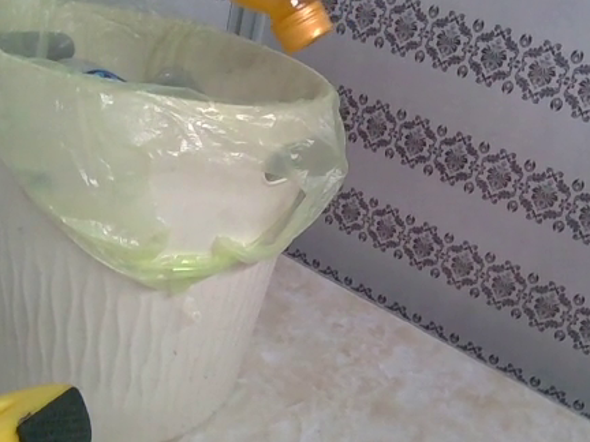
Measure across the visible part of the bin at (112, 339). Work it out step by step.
Real size ≈ 37.8 cm
Edges: (132, 8), (190, 430)
Size in the image = √((190 − 132)² + (430 − 8)²) = 426 px
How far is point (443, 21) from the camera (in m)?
0.658
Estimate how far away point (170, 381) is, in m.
0.401
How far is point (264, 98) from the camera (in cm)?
50.4
